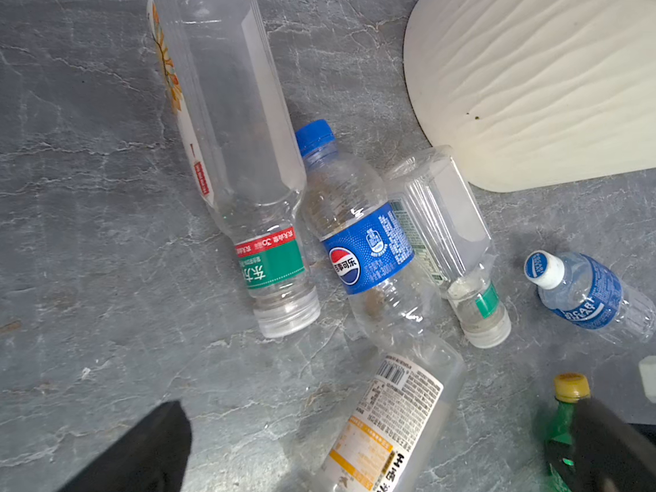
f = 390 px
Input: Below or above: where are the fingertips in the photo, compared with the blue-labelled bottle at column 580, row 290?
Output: below
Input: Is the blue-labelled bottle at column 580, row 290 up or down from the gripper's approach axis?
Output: down
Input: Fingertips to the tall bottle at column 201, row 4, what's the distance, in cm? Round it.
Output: 22 centimetres
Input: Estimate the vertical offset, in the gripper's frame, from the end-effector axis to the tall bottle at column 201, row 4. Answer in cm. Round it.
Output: up by 8 centimetres
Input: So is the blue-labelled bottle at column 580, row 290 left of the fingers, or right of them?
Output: right
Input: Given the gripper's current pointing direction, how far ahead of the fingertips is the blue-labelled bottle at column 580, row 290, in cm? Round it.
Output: 23 centimetres
